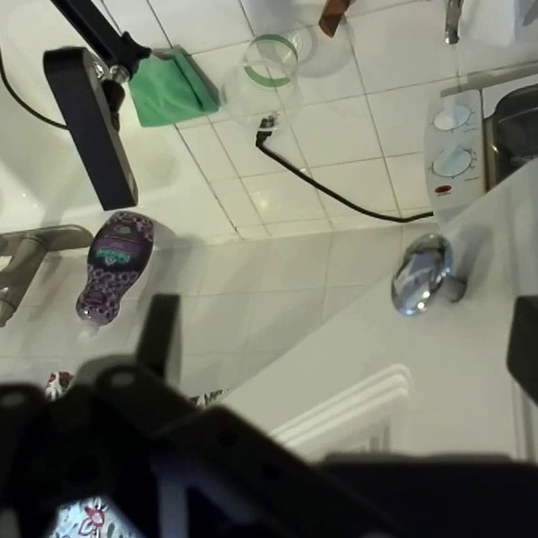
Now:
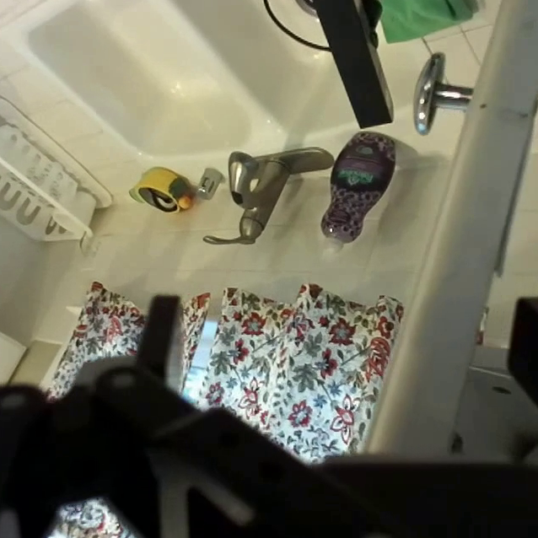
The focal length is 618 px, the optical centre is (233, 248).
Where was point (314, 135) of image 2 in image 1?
[73, 212]
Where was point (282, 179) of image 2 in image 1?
[38, 256]
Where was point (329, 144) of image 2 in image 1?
[88, 222]
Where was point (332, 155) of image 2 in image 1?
[91, 233]
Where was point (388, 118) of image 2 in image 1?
[131, 199]
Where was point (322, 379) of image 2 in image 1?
hidden
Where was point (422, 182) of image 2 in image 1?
[179, 263]
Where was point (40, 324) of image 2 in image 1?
out of view
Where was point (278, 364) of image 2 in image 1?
hidden
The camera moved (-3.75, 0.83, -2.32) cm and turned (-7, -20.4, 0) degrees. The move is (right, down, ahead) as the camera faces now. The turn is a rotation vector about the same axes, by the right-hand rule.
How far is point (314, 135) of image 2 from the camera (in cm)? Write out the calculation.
Same point in image 1: (73, 212)
Lens distortion: small
Corrected for the turn = (73, 212) rotated by (7, 20.4, 0) degrees = (296, 137)
Parallax in x = 296 − 314 = -18 px
Pixels from centre = 296 − 233 = 63 px
Depth = (focal length × move right − pixels from centre × move ahead) / parallax = (618 × (-3.75) − 63 × (-2.32)) / (-18) = (-2317.5 − (-146.16)) / (-18) = -2171.34 / (-18) = 120.6 cm
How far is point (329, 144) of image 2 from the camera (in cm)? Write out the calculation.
Same point in image 1: (88, 222)
Lens distortion: small
Corrected for the turn = (88, 222) rotated by (7, 20.4, 0) degrees = (311, 146)
Parallax in x = 311 − 329 = -18 px
Pixels from centre = 311 − 233 = 78 px
Depth = (focal length × move right − pixels from centre × move ahead) / parallax = (618 × (-3.75) − 78 × (-2.32)) / (-18) = (-2317.5 − (-180.96)) / (-18) = -2136.54 / (-18) = 118.7 cm
